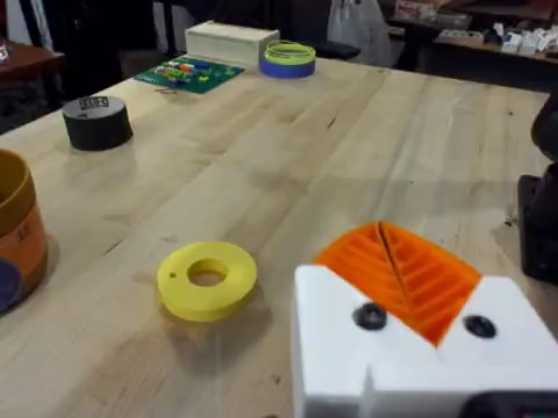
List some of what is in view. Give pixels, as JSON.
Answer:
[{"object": "yellow ring", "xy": [207, 279]}]

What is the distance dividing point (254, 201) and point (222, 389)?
0.240m

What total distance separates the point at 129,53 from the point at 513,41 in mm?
1795

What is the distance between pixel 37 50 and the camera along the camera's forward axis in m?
1.325

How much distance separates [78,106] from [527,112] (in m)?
0.742

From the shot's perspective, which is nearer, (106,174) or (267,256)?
(267,256)

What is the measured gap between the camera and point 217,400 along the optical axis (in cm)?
29.8

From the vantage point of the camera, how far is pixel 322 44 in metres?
1.293

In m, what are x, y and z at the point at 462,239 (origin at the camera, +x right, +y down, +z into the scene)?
(0.196, 0.033, 0.455)

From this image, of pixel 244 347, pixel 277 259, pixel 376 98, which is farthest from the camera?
pixel 376 98

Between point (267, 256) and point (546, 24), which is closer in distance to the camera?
point (267, 256)

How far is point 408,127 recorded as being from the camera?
2.253ft

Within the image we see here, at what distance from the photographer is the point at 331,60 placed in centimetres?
96.7

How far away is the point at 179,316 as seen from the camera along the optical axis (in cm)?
35.5

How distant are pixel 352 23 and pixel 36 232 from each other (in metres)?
1.430

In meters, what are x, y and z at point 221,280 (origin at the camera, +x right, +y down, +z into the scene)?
(-0.053, 0.066, 0.389)

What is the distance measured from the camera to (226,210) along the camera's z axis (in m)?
0.483

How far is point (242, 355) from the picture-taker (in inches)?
12.91
